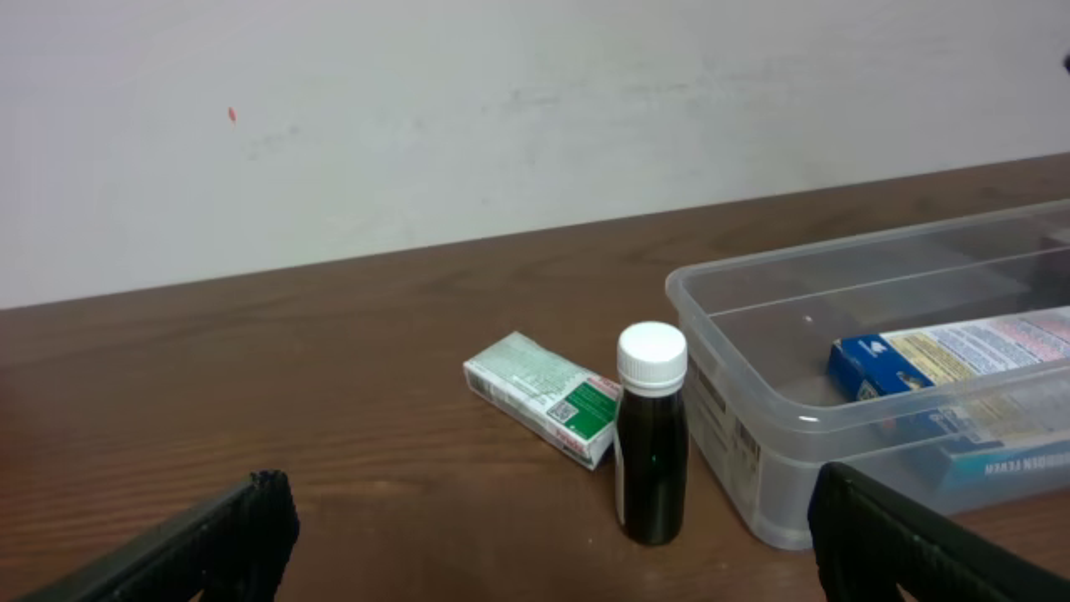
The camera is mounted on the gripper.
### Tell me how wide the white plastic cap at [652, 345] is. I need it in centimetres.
~2.9 cm

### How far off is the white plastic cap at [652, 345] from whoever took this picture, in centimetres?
~22.9 cm

